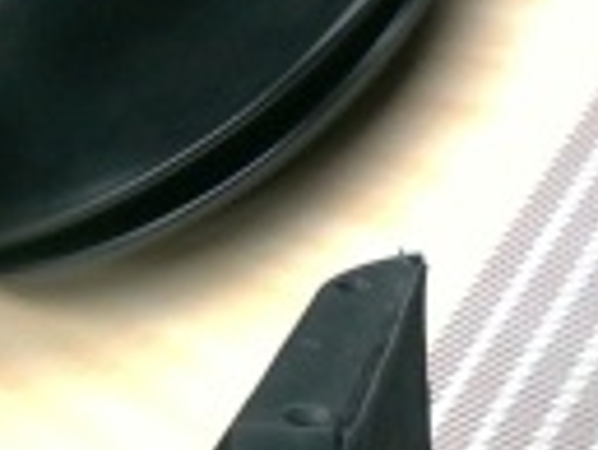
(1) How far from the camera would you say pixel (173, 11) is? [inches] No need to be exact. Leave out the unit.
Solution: 14
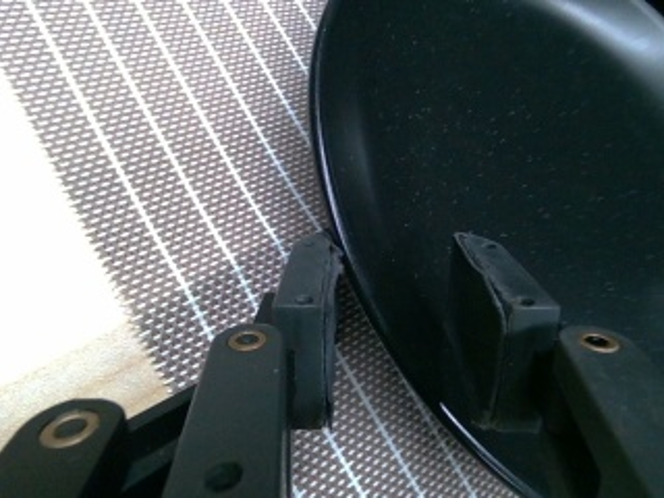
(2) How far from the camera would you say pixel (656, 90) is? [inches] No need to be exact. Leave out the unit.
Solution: 7
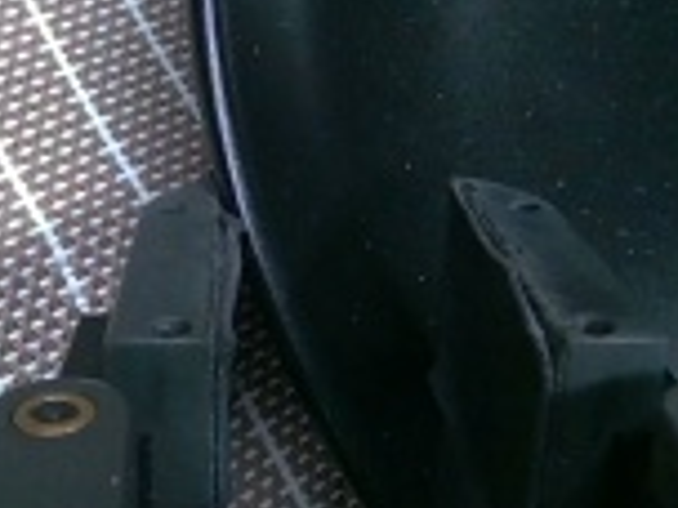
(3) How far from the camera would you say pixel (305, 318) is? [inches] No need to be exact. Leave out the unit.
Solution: 4
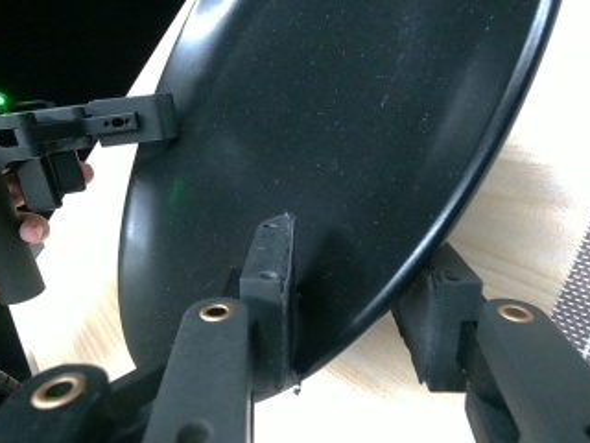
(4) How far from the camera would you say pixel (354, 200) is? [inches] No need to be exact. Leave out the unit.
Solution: 4
